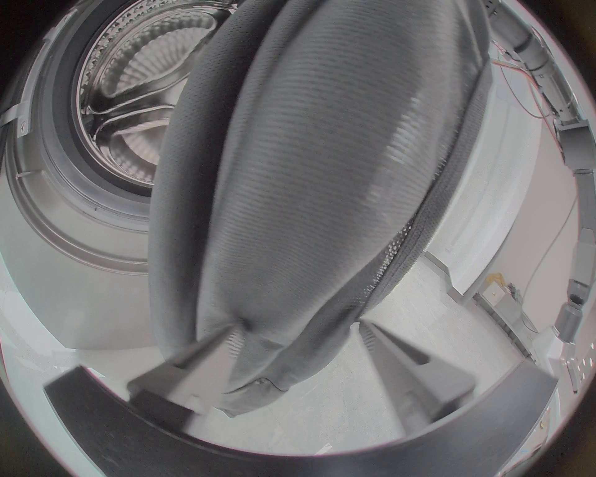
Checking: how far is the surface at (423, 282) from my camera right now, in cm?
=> Around 114.2 cm.
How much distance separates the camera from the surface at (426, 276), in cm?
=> About 128.8 cm.
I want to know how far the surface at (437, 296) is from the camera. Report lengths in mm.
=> Close to 1012 mm.
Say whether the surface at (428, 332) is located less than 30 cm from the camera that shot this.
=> Nope
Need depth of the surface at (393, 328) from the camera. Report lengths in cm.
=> Looks like 57.7 cm.
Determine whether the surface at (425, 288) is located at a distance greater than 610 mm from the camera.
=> Yep
